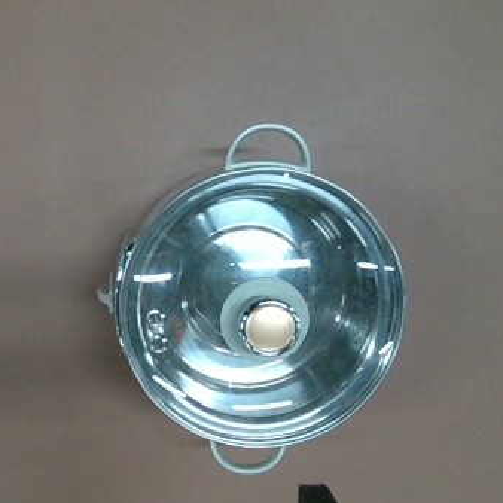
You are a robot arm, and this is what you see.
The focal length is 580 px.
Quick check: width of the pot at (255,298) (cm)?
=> 24
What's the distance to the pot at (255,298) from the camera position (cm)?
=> 44
